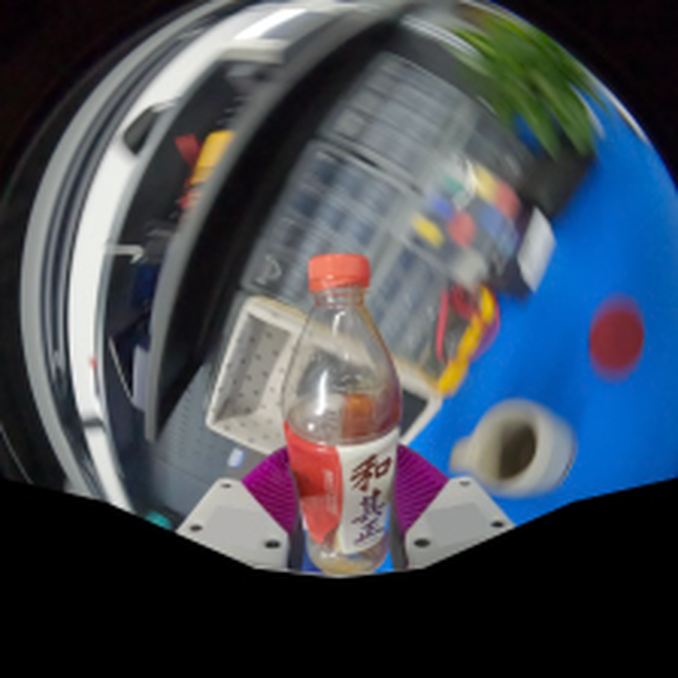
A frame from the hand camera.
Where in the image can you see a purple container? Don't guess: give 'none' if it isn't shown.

none

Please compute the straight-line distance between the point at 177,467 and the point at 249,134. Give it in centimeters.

110.5 cm

